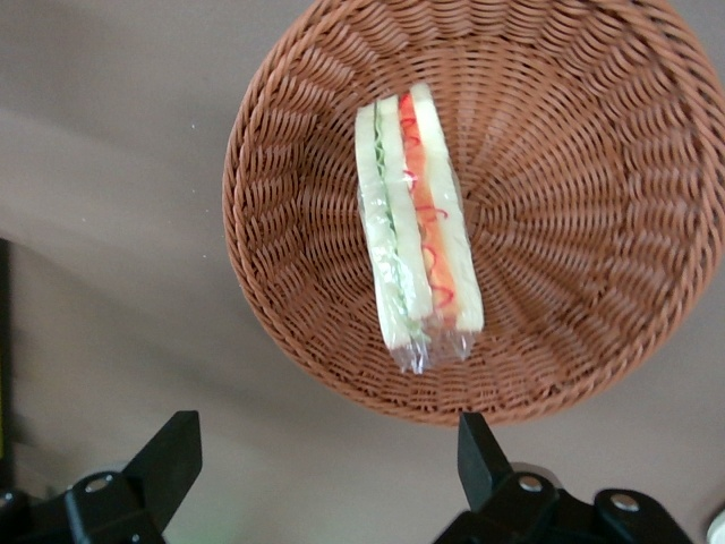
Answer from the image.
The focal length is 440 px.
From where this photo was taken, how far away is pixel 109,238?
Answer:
roughly 35.6cm
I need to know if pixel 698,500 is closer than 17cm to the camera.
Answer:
no
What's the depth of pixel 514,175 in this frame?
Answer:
roughly 28.2cm
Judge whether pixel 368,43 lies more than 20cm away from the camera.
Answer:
yes
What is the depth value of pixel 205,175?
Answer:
roughly 32.3cm
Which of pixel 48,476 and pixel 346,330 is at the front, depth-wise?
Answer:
pixel 346,330
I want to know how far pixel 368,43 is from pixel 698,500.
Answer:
roughly 45.3cm
